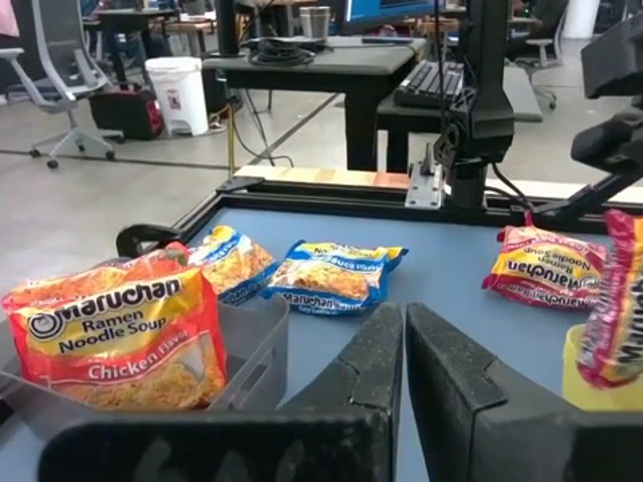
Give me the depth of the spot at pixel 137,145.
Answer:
3799mm.
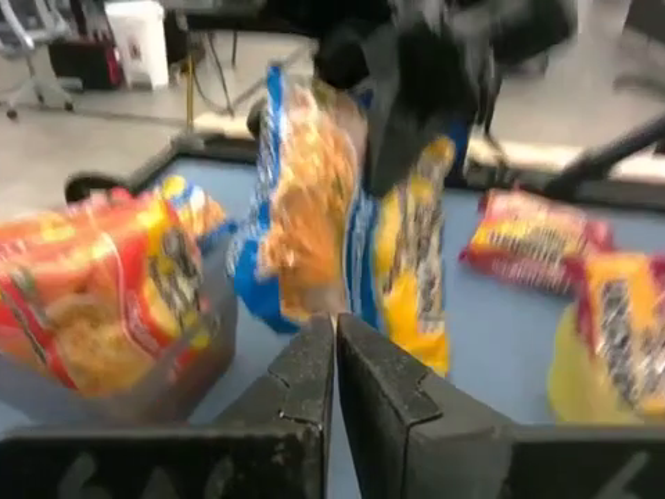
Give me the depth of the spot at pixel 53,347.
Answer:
241mm.
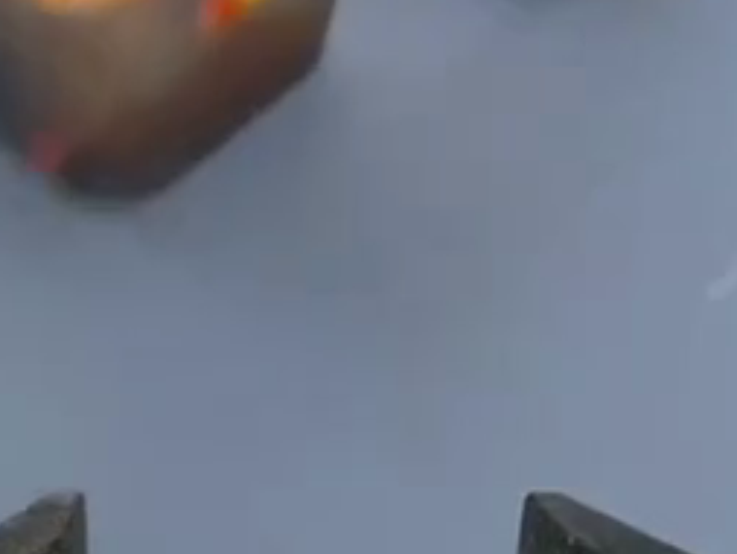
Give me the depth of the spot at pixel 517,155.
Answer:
332mm.
